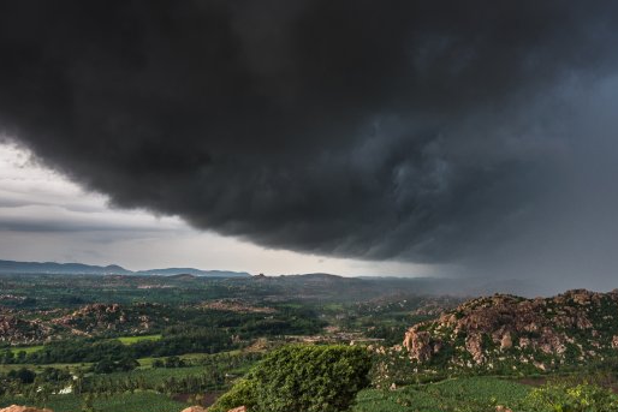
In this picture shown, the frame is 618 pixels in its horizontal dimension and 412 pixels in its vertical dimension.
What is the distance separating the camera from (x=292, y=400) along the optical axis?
6879 centimetres

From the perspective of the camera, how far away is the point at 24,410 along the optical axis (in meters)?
32.2

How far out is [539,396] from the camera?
32753 millimetres

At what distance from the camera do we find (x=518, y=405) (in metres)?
34.3

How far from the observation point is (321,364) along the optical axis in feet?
230

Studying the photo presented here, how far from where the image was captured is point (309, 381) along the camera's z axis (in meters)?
68.9

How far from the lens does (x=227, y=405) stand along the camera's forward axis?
81.0 meters
